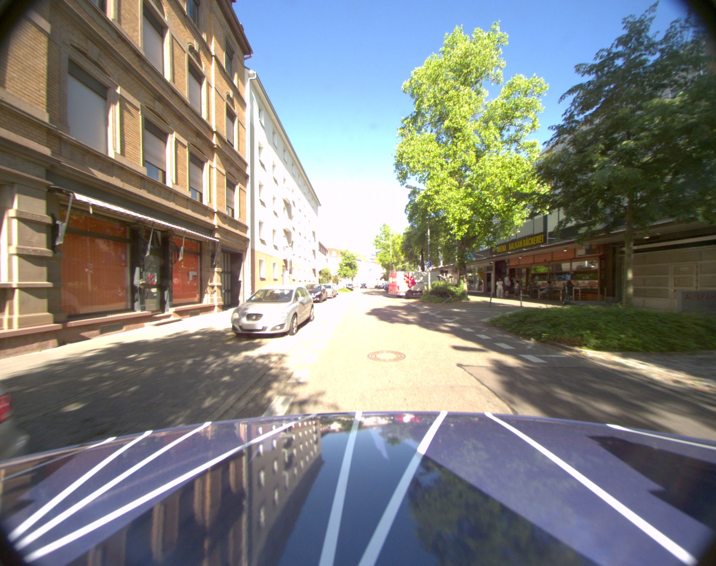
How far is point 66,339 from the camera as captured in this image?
6.28m

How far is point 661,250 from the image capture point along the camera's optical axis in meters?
13.8

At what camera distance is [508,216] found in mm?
13973

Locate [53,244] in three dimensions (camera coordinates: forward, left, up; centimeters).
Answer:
(597, 726, 97)

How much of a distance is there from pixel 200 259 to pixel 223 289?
126 inches

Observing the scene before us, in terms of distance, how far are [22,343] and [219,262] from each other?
7909 mm

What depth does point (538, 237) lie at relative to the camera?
16650 mm

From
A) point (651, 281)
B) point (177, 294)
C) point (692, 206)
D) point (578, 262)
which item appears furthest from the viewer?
point (578, 262)

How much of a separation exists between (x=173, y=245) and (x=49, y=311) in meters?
4.89

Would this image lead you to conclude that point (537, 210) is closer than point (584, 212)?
No

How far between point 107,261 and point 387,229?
47.3 metres

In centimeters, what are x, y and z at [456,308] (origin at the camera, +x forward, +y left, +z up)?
(1478, -572, -133)

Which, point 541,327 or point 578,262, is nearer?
point 541,327

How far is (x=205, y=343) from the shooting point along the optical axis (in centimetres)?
702

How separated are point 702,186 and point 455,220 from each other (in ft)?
30.5

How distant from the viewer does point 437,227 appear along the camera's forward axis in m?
21.1

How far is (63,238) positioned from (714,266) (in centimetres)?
2204

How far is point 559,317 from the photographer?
675 cm

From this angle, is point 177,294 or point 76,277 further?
point 177,294

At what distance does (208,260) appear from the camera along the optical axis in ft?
41.7

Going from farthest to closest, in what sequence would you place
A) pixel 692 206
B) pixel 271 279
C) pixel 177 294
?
pixel 271 279
pixel 177 294
pixel 692 206

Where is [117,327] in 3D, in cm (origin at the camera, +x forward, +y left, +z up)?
(762, 732, -126)

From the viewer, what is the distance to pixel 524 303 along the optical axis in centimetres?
1630
